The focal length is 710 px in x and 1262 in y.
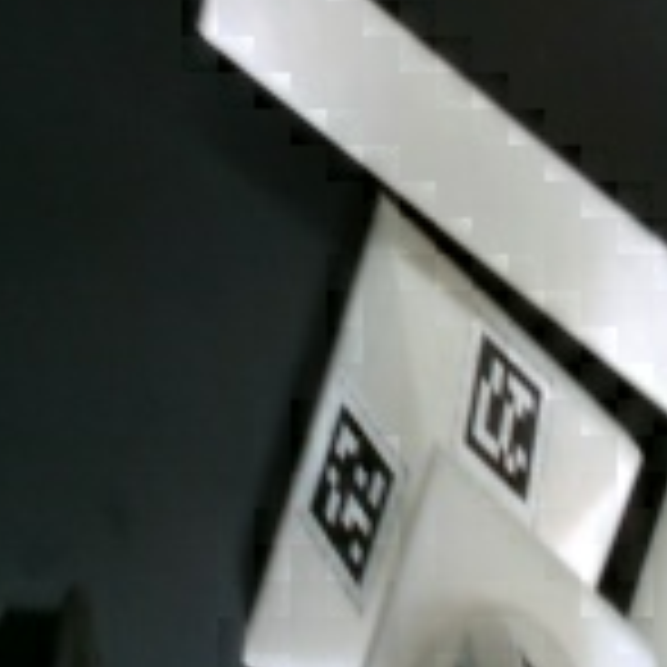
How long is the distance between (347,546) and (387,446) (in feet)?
0.064

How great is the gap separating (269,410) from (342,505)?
2.9cm

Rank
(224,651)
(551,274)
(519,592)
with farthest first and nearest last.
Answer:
1. (224,651)
2. (551,274)
3. (519,592)

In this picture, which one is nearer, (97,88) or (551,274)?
(551,274)

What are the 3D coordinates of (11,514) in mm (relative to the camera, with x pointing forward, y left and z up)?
(213, 92, -29)

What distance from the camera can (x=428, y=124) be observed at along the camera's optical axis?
169 millimetres

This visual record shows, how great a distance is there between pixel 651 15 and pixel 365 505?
0.111m

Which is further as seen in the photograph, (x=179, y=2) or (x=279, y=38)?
(x=179, y=2)

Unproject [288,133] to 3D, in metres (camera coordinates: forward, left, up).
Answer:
(0.199, 0.013, 0.031)

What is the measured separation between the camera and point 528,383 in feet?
0.631

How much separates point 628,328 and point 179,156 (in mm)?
122

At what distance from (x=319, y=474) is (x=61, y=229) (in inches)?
3.17

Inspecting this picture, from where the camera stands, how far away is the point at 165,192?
7.90 inches

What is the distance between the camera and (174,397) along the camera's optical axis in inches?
8.24

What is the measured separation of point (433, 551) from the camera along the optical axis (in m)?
0.150

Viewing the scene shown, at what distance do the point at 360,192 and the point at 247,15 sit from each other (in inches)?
1.97

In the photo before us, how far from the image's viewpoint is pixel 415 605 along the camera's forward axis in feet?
0.498

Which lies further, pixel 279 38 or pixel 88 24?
pixel 88 24

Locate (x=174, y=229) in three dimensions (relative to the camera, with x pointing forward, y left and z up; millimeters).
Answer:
(202, 44, 16)

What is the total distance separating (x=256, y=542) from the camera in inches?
8.50

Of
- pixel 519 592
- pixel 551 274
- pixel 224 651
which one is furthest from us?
pixel 224 651

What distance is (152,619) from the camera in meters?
0.219

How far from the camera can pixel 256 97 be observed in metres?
0.198
